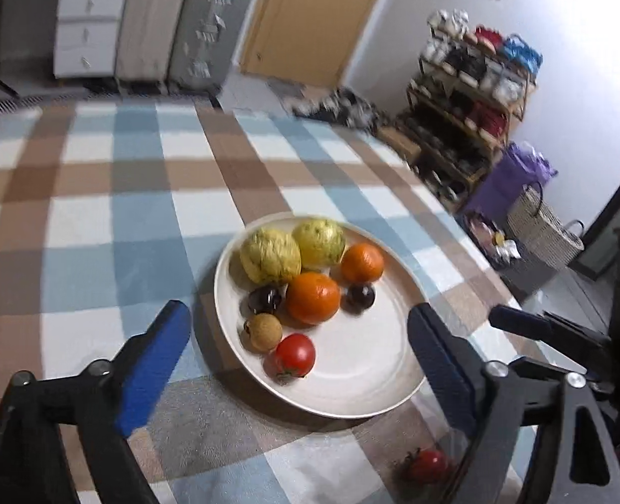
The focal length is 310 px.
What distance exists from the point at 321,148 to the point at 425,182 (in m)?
1.355

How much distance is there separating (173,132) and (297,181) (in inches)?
7.38

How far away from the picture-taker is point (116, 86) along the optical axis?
3.986ft

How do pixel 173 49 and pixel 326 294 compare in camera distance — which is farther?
pixel 173 49

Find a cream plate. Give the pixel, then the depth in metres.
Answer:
(372, 381), 0.235 metres

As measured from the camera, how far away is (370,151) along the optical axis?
563mm

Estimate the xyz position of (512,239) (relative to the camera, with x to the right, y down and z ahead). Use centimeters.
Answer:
(78.5, -2.9, 101.2)

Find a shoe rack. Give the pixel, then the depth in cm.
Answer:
[472,106], 139.6 cm

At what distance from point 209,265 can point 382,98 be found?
7.759ft

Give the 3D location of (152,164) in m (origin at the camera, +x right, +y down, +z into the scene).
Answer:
(-0.182, -0.098, 0.314)

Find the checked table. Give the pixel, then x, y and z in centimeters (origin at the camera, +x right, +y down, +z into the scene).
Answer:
[82, 231], at (-20.2, -1.3, 22.0)

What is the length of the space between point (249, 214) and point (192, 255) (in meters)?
0.085

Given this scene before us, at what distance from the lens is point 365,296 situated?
269 millimetres

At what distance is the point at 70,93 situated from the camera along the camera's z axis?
42.60 inches

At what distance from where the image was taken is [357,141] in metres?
0.576

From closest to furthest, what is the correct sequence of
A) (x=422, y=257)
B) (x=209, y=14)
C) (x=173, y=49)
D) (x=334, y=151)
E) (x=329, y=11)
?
1. (x=422, y=257)
2. (x=334, y=151)
3. (x=209, y=14)
4. (x=173, y=49)
5. (x=329, y=11)

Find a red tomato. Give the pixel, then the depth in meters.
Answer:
(295, 353), 0.201 meters

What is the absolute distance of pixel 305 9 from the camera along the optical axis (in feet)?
5.760

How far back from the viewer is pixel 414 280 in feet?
0.985

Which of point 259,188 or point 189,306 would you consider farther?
point 259,188

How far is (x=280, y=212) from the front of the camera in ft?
1.121

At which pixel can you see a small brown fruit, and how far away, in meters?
(263, 331), 0.207 meters
